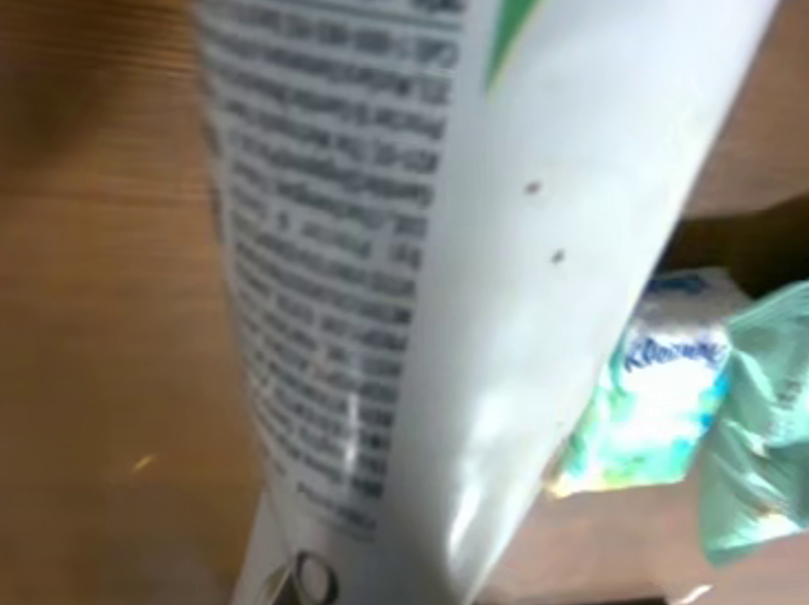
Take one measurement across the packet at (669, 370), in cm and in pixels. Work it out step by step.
Real span ≈ 8.1 cm
Opposite edges: (613, 488), (718, 269)
Span in the image = √((718 - 613)² + (488 - 269)²) = 243 px
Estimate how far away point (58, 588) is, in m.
0.27
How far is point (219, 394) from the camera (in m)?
0.22
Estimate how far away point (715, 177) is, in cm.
19.4
